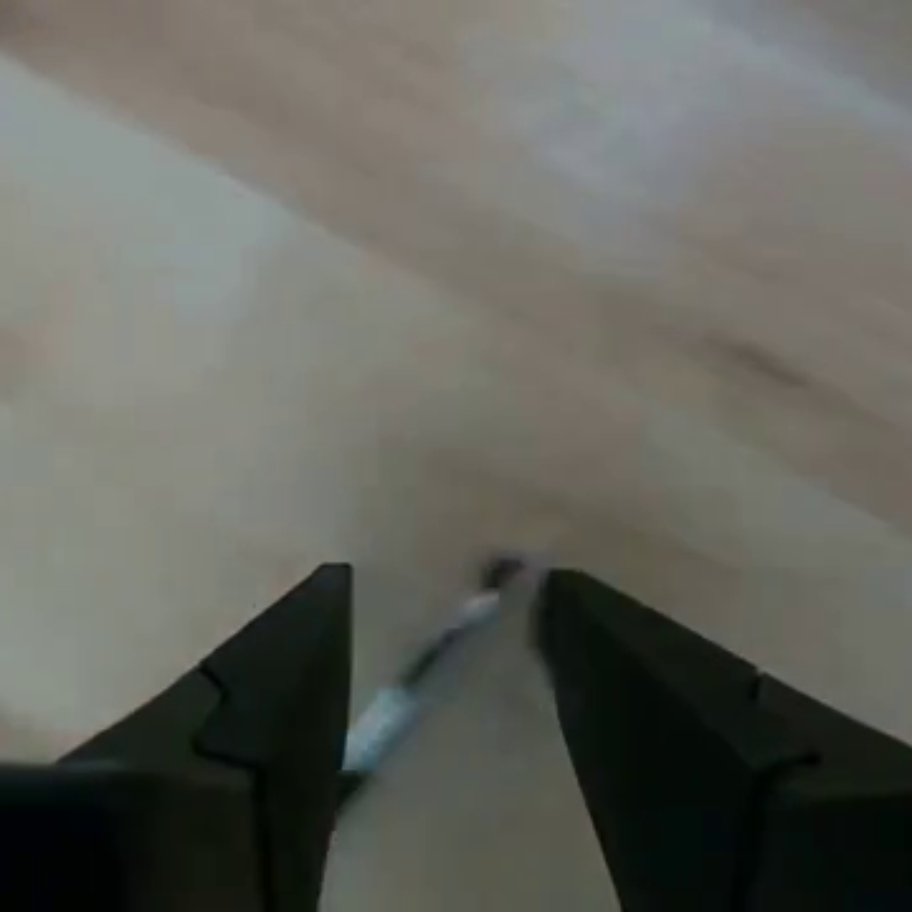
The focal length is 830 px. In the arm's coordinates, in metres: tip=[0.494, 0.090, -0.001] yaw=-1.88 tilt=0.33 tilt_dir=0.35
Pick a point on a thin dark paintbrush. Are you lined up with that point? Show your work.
Thin dark paintbrush: at (416, 682)
Spot straight below the gripper: (463, 582)
Gap right in the picture: about -0.007 m
Gap up in the picture: about -0.016 m
Picture right, in the arm's axes = (cos(yaw), sin(yaw)) = (cos(-1.88), sin(-1.88)) = (-0.304, -0.953)
Picture up, in the arm's axes = (-sin(yaw), cos(yaw)) = (0.953, -0.304)
Move = gap right * picture right + gap up * picture up = -0.007 * (-0.304, -0.953) + (-0.016) * (0.953, -0.304) = (-0.013, 0.012) m
Goal = tip + move = (0.494, 0.090) + (-0.013, 0.012) = (0.481, 0.102) m
Distance to move = sqrt((-0.013)^2 + 0.012^2) = 0.018 m
Lined up (within 0.02 m)? 0.018 < 0.02, so yes
